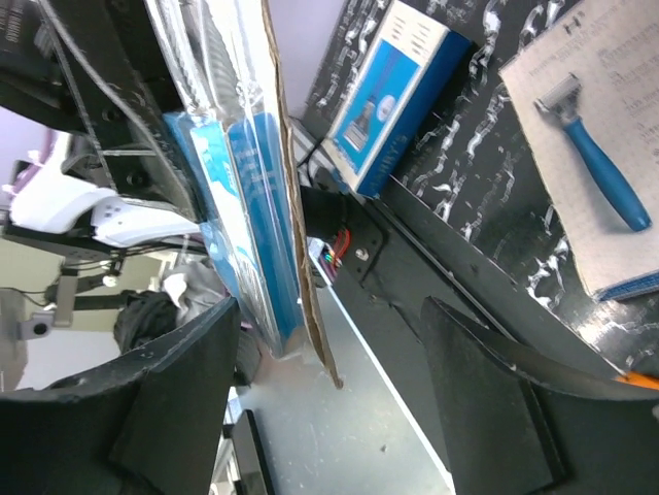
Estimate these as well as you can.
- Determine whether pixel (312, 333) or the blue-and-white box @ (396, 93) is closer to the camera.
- That would be pixel (312, 333).
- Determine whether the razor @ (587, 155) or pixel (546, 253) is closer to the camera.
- That would be the razor @ (587, 155).
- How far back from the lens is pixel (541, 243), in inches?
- 12.1 in, roughly.
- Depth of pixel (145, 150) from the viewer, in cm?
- Pixel (145, 150) sits about 17.3 cm away.
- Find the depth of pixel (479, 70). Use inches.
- Somewhere near 14.9 in.
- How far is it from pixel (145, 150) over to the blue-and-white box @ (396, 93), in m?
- Straight line: 0.316 m.
